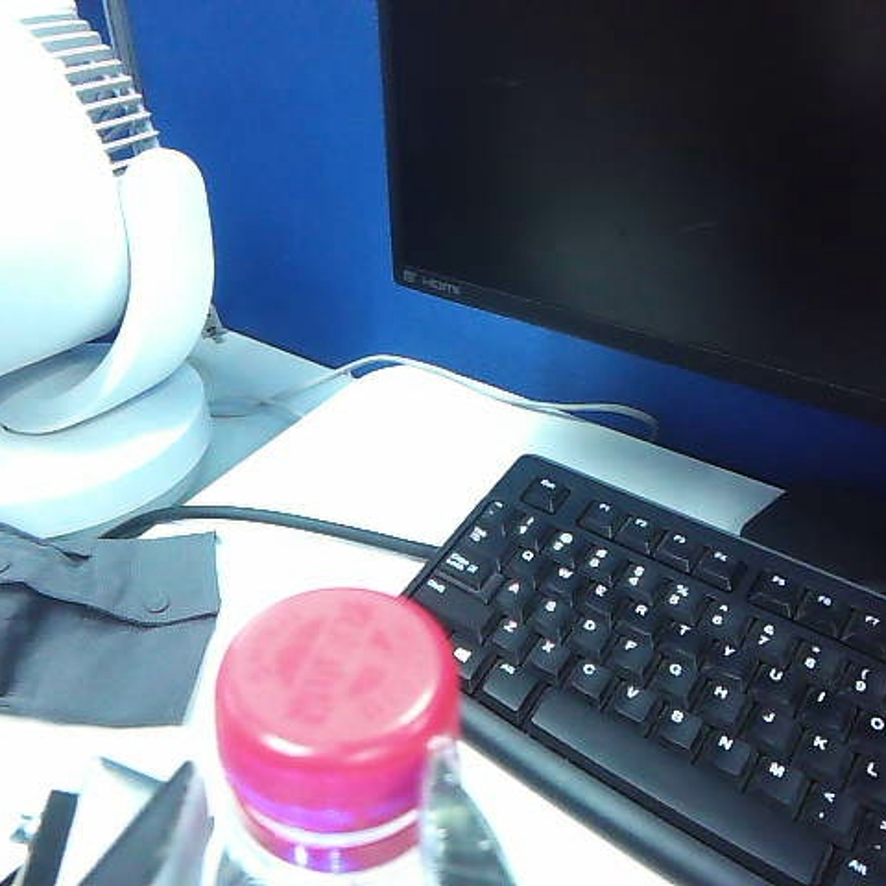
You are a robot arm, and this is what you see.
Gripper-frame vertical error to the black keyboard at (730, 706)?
It's 18.4 centimeters down.
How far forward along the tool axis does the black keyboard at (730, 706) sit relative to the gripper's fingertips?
The black keyboard is 17.2 centimeters ahead.
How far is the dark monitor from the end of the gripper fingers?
roughly 26.6 centimeters
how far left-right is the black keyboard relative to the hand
Something like 14.1 centimeters to the right.
